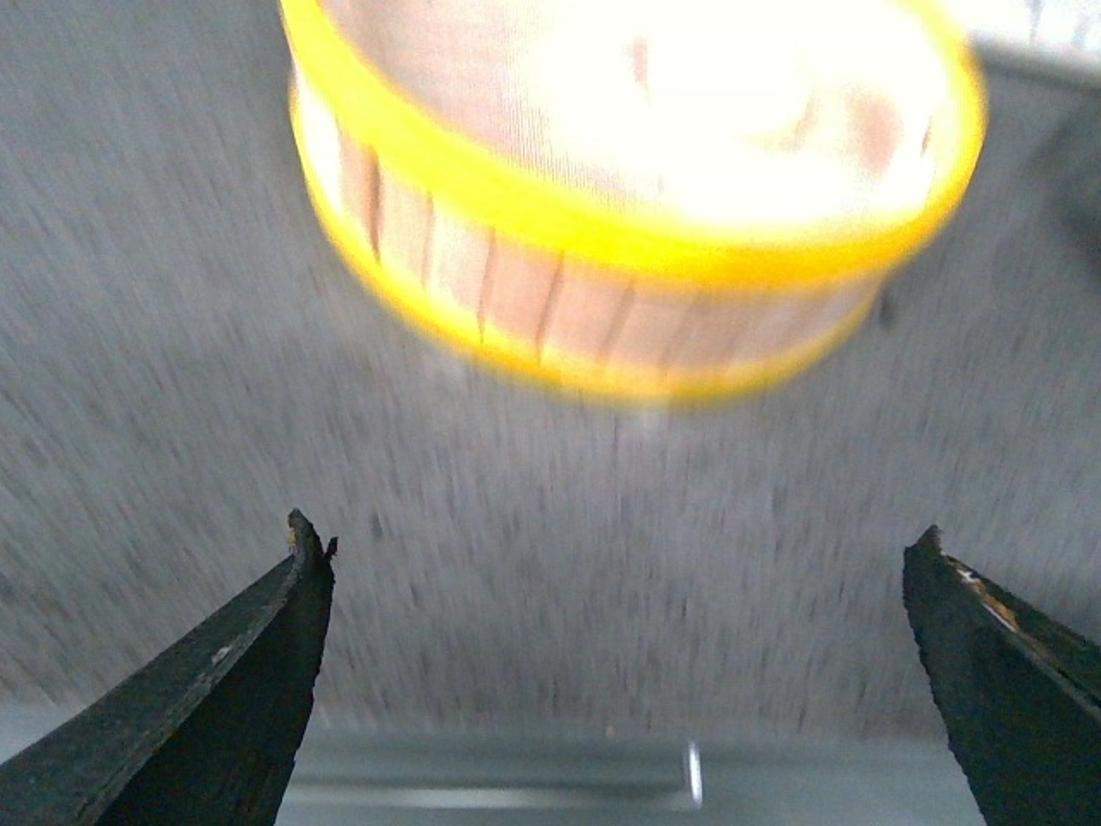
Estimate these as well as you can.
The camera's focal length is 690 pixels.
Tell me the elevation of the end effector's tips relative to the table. 0.065 m
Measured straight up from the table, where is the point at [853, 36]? 0.033 m
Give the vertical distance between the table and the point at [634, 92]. 0.027 m
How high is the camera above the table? 0.160 m
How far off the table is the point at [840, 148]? 0.028 m
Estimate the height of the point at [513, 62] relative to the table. 0.025 m
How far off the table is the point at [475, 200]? 0.049 m
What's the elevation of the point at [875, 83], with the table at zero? 0.030 m
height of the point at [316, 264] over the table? 0.000 m
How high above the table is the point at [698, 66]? 0.028 m
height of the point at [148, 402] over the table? 0.000 m
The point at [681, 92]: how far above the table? 0.028 m
